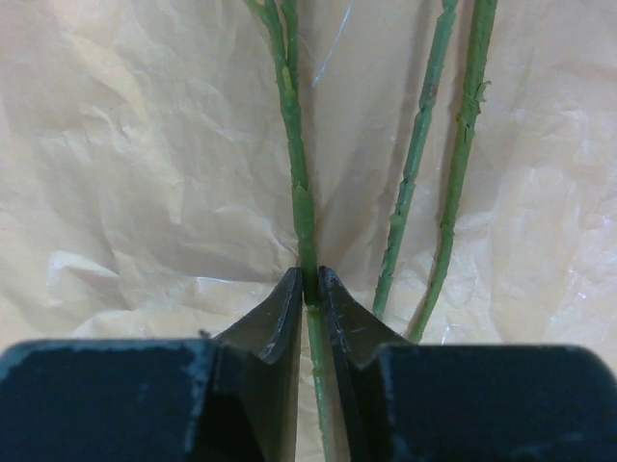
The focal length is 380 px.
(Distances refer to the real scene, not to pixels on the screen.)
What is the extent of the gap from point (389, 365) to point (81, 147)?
0.142 meters

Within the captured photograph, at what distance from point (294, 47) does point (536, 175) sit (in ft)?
0.315

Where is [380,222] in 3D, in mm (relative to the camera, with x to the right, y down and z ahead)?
(25, -4, 140)

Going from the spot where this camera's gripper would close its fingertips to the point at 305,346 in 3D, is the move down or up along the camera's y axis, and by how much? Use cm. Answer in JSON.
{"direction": "down", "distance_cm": 2.9}

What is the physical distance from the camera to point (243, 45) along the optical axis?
5.00 inches

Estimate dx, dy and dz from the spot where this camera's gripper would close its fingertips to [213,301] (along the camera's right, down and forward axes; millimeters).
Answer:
(-39, 10, 1)

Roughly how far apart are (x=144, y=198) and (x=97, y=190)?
1.7 cm

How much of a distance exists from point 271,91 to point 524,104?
0.287 ft

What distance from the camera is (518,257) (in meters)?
0.141

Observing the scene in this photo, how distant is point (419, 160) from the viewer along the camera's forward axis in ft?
0.438

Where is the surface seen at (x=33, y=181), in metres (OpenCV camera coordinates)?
(-0.103, -0.019, 0.137)

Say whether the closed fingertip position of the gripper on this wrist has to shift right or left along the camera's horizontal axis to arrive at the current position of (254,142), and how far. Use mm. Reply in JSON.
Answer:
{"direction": "left", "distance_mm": 20}

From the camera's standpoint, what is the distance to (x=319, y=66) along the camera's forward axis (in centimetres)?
12.8

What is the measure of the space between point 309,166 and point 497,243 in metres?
0.076

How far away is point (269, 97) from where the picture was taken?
13.1 centimetres

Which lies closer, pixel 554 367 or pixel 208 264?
pixel 554 367

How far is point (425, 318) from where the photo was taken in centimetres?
14.6

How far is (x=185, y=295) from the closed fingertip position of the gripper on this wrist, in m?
0.050

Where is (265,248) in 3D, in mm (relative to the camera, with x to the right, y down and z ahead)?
(-18, 6, 145)

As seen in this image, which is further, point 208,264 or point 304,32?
point 208,264

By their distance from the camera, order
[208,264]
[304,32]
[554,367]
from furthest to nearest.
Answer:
[208,264]
[304,32]
[554,367]

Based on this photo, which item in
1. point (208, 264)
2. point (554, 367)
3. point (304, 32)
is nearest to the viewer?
point (554, 367)

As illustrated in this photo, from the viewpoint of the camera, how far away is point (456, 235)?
14.0 centimetres

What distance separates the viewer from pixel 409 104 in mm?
130

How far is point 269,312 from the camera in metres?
0.096

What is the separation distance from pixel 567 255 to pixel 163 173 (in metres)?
0.153

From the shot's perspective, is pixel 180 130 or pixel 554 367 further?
pixel 180 130
